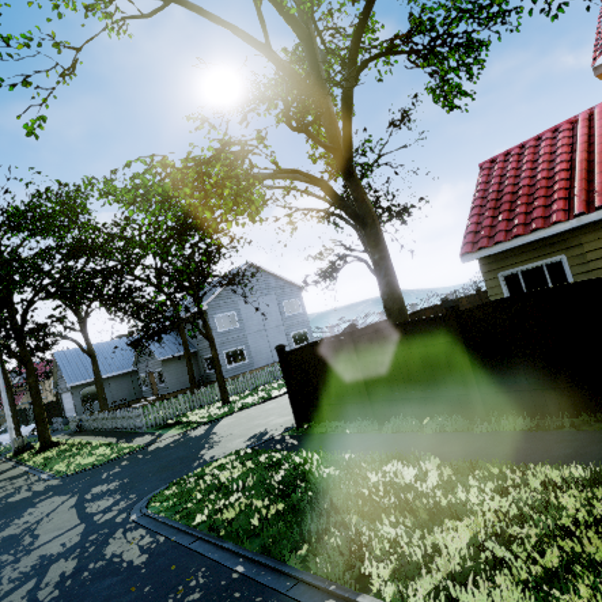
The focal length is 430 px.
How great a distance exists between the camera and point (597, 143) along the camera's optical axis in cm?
1156

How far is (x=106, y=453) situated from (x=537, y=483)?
16725mm

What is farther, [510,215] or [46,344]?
[46,344]

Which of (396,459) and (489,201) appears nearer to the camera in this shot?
(396,459)

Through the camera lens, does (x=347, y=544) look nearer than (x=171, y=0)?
Yes

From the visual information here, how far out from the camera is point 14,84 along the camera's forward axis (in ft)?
33.0

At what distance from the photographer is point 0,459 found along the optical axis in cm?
2832

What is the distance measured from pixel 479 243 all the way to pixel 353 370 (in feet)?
19.6

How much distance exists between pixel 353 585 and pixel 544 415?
14.8 feet

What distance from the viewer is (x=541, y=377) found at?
22.7ft

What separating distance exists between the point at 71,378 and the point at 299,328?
20451 mm

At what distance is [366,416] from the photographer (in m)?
10.2

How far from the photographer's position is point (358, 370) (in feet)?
33.0

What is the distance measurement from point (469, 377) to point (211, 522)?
199 inches

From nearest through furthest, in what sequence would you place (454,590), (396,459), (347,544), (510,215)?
(454,590)
(347,544)
(396,459)
(510,215)

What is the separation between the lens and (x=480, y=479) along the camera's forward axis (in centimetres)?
547

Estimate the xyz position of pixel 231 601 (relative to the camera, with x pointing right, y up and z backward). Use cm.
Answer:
(-72, -321, -483)

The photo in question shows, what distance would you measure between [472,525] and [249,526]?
3296 mm

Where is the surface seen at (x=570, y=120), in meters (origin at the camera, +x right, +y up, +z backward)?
(8.67, 5.80, -13.22)

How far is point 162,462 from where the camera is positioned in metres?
13.1

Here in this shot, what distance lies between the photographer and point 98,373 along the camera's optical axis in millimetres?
33857

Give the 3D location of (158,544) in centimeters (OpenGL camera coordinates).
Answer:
(-218, -377, -705)

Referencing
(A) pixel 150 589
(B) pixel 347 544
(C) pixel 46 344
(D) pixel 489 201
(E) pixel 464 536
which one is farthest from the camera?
(C) pixel 46 344
